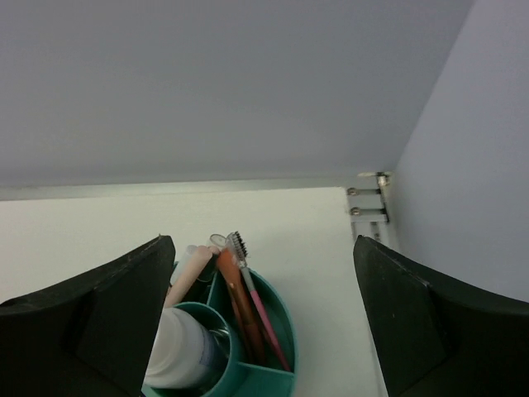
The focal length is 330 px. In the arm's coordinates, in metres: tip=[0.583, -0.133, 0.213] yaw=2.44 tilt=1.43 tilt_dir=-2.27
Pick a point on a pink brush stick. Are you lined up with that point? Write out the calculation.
Pink brush stick: at (264, 318)
Going straight down, the gripper lands at: (270, 317)
Gap right in the picture ≈ -0.005 m
Gap up in the picture ≈ -0.004 m
Picture right, in the arm's axes = (cos(yaw), sin(yaw)) = (cos(2.44), sin(2.44)) = (-0.764, 0.645)
Picture up, in the arm's axes = (-sin(yaw), cos(yaw)) = (-0.645, -0.764)
Move = gap right * picture right + gap up * picture up = -0.005 * (-0.764, 0.645) + (-0.004) * (-0.645, -0.764) = (0.006, 0.000) m
Goal = tip + move = (0.583, -0.133) + (0.006, 0.000) = (0.589, -0.133) m
Distance to move = sqrt(0.006^2 + 0.000^2) = 0.006 m
Lined up (within 0.02 m)? 0.006 < 0.02, so yes
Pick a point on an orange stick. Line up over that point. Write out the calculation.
Orange stick: at (245, 307)
Going straight down, the gripper lands at: (270, 317)
Gap right in the picture ≈ -0.020 m
Gap up in the picture ≈ 0.005 m
Picture right, in the arm's axes = (cos(yaw), sin(yaw)) = (cos(2.44), sin(2.44)) = (-0.764, 0.645)
Picture up, in the arm's axes = (-sin(yaw), cos(yaw)) = (-0.645, -0.764)
Move = gap right * picture right + gap up * picture up = -0.020 * (-0.764, 0.645) + 0.005 * (-0.645, -0.764) = (0.012, -0.017) m
Goal = tip + move = (0.583, -0.133) + (0.012, -0.017) = (0.595, -0.150) m
Distance to move = sqrt(0.012^2 + (-0.017)^2) = 0.021 m
Lined up before moving (within 0.02 m)? 0.021 >= 0.02, so no
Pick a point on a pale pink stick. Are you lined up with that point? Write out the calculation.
Pale pink stick: at (186, 269)
Going straight down, the gripper lands at: (270, 317)
Gap right in the picture ≈ -0.060 m
Gap up in the picture ≈ 0.024 m
Picture right, in the arm's axes = (cos(yaw), sin(yaw)) = (cos(2.44), sin(2.44)) = (-0.764, 0.645)
Picture up, in the arm's axes = (-sin(yaw), cos(yaw)) = (-0.645, -0.764)
Move = gap right * picture right + gap up * picture up = -0.060 * (-0.764, 0.645) + 0.024 * (-0.645, -0.764) = (0.030, -0.057) m
Goal = tip + move = (0.583, -0.133) + (0.030, -0.057) = (0.613, -0.190) m
Distance to move = sqrt(0.030^2 + (-0.057)^2) = 0.064 m
Lined up (within 0.02 m)? 0.064 >= 0.02, so no
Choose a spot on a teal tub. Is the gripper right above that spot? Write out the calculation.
Teal tub: at (285, 376)
Going straight down, the gripper lands at: (270, 317)
Gap right in the picture ≈ 0.010 m
Gap up in the picture ≈ -0.046 m
Picture right, in the arm's axes = (cos(yaw), sin(yaw)) = (cos(2.44), sin(2.44)) = (-0.764, 0.645)
Picture up, in the arm's axes = (-sin(yaw), cos(yaw)) = (-0.645, -0.764)
Move = gap right * picture right + gap up * picture up = 0.010 * (-0.764, 0.645) + (-0.046) * (-0.645, -0.764) = (0.022, 0.042) m
Goal = tip + move = (0.583, -0.133) + (0.022, 0.042) = (0.605, -0.091) m
Distance to move = sqrt(0.022^2 + 0.042^2) = 0.047 m
Lined up (within 0.02 m)? 0.047 >= 0.02, so no
